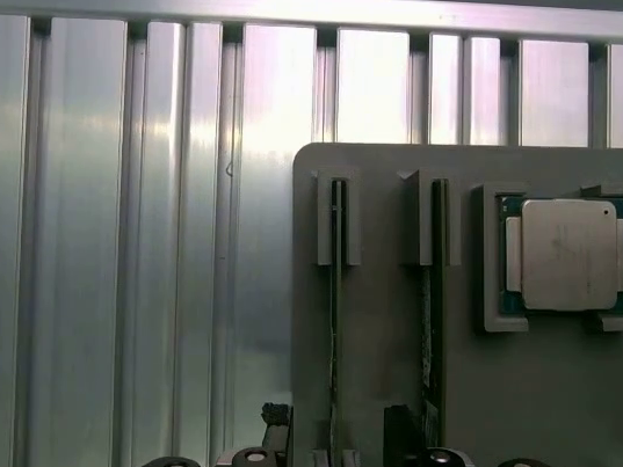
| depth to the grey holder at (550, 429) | 7.2 in |
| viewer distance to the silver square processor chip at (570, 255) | 6.8 in |
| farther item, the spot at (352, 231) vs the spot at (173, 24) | the spot at (173, 24) |
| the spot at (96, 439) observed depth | 7.2 in |
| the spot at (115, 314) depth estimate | 7.3 in |
